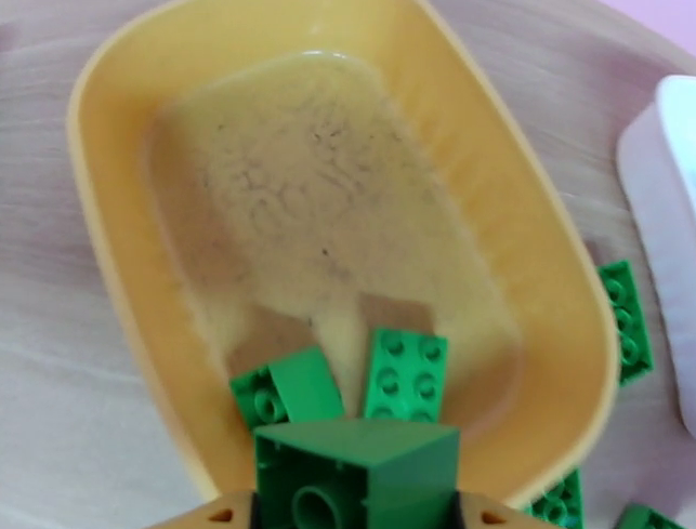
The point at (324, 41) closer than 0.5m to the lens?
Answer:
Yep
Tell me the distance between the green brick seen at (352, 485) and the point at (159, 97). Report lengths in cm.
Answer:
20.7cm
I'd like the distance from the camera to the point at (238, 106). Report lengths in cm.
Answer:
22.3cm
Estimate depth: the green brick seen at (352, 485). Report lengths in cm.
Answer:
7.5cm
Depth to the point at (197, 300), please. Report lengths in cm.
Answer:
19.9cm
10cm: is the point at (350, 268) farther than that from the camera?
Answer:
Yep
